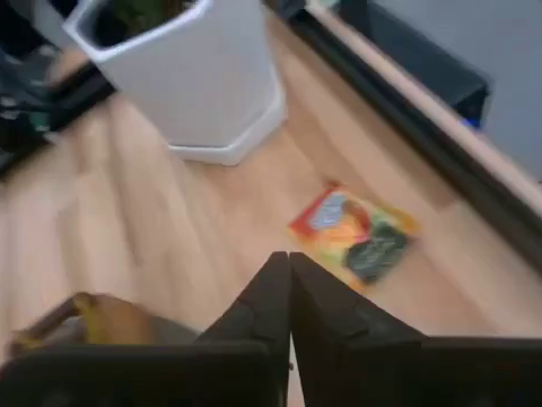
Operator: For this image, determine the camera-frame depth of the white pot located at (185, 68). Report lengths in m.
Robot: Approximately 0.243 meters.
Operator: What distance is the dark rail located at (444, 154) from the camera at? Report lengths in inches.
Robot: The camera is 10.2 inches from the dark rail located at (444, 154).
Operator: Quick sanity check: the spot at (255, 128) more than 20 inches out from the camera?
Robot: nope
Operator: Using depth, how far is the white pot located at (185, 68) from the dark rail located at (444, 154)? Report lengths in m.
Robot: Roughly 0.187 meters.
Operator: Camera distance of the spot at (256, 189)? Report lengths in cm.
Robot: Close to 31.4 centimeters.
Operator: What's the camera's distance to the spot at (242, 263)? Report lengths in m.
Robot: That's 0.286 meters.
